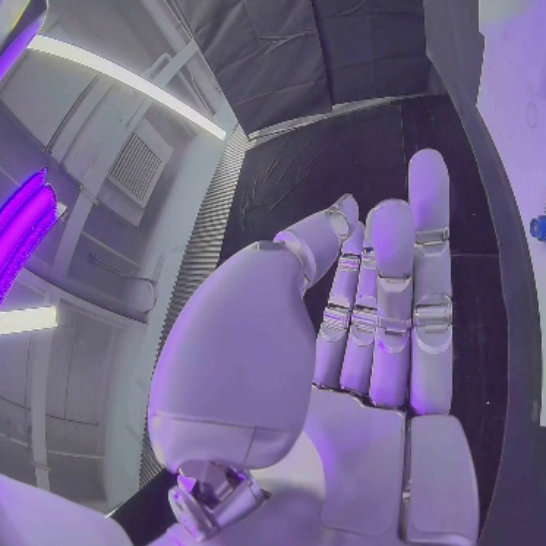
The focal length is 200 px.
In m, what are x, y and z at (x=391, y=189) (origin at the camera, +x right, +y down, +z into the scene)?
(0.554, -0.323, 0.799)

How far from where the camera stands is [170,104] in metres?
1.230

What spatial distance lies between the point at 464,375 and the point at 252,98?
5.706 ft

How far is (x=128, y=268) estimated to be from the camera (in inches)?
63.06

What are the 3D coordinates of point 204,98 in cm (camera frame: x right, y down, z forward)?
(-97.4, -183.7, 221.4)

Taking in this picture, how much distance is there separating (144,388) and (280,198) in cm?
151.2

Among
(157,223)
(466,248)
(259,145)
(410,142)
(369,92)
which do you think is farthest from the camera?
(157,223)

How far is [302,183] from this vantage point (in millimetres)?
1079

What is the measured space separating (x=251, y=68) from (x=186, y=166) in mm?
1143

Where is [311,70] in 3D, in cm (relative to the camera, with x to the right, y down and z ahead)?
(20.1, -101.2, 98.1)

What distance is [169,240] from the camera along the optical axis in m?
1.641

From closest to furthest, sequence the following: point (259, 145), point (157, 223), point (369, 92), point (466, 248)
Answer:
point (466, 248)
point (369, 92)
point (259, 145)
point (157, 223)

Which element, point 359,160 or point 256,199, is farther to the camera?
point 256,199

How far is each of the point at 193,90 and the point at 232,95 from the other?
1.405 meters

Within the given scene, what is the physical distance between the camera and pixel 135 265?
5.371ft

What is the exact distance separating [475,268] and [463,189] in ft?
1.094

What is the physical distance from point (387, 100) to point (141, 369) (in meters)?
2.425

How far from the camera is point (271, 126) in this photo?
1.439 meters

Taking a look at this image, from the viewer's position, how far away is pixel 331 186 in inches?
38.32

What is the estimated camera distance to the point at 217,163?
5.680ft

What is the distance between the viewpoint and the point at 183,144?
6.374 ft

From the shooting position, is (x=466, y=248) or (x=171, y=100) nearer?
(x=466, y=248)

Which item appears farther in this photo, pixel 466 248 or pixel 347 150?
pixel 347 150
